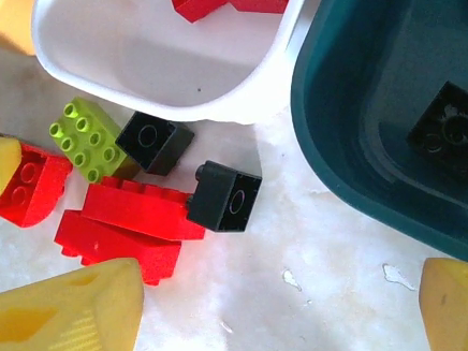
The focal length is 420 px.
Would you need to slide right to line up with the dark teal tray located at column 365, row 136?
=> Yes.
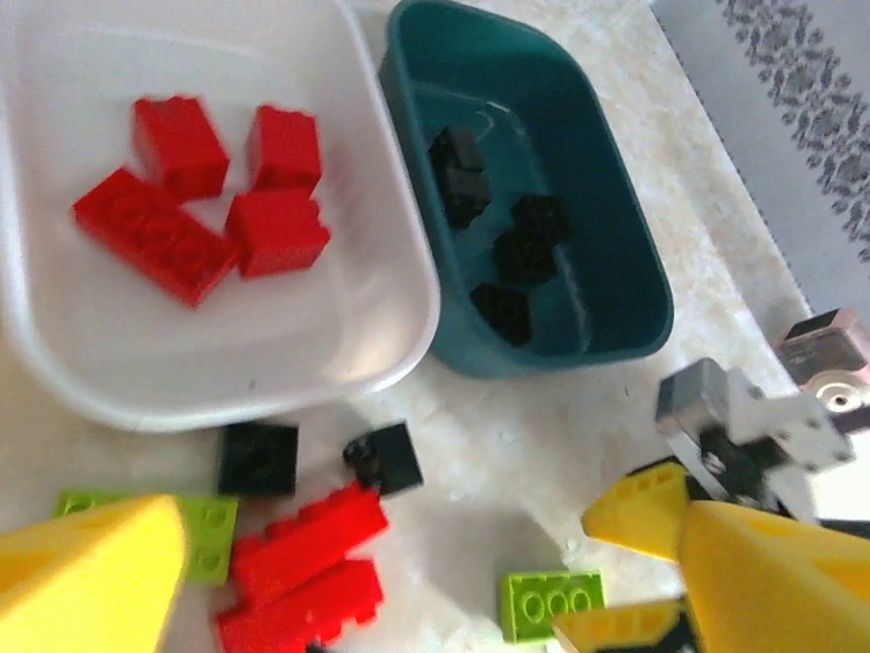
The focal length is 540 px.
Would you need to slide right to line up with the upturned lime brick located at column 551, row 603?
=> Yes.
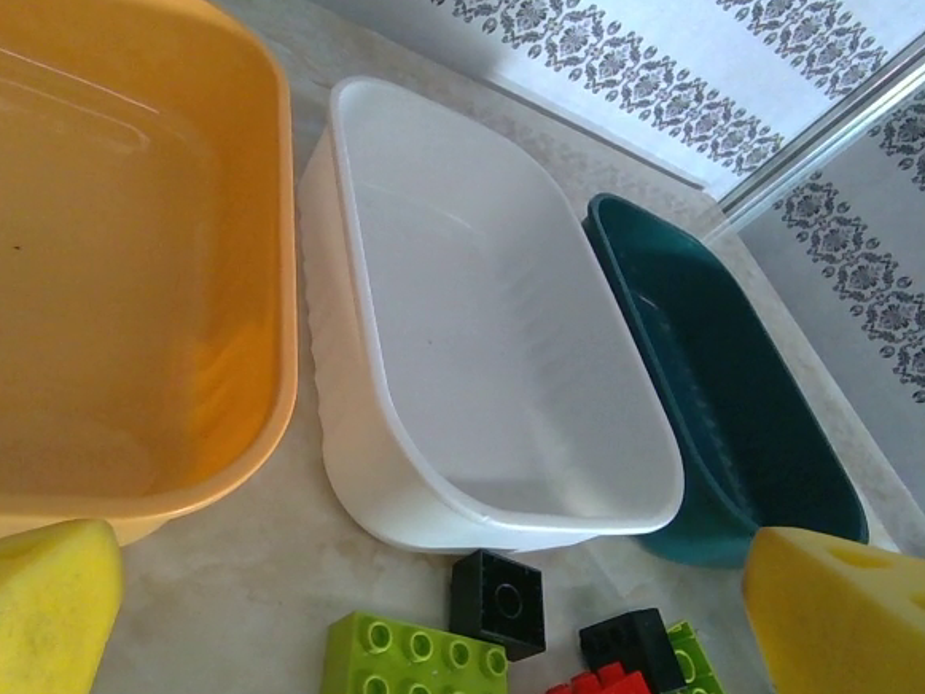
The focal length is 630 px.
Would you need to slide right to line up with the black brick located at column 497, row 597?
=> Yes.
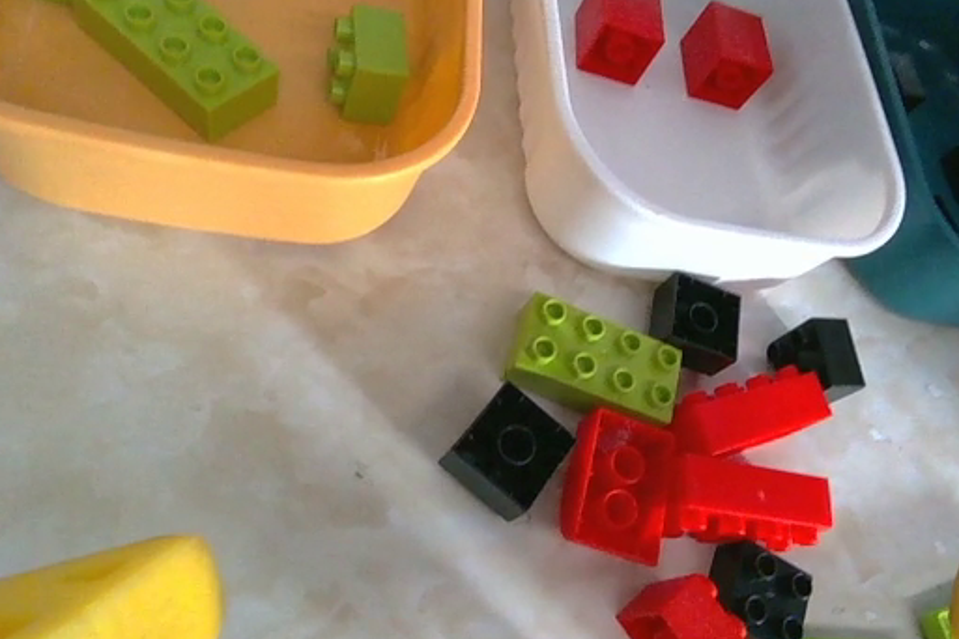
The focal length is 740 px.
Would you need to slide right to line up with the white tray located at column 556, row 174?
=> No.
